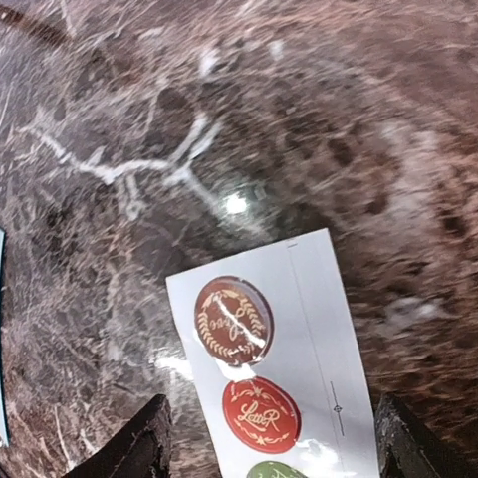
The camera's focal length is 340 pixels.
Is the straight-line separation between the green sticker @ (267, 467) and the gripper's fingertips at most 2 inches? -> Yes.
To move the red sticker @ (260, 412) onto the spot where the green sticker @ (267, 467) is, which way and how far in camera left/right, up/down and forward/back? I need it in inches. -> 0.1 inches to the right / 1.0 inches down / 0.1 inches back.
